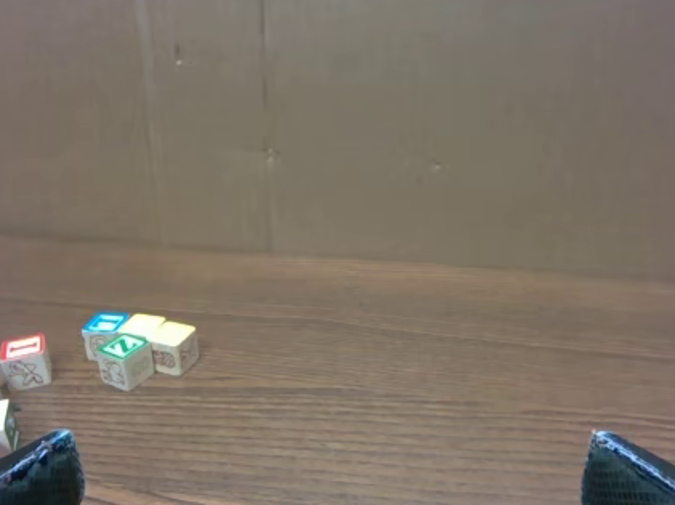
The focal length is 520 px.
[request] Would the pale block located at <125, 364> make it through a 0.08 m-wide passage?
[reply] yes
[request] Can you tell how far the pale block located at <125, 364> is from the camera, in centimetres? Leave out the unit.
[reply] 39.7
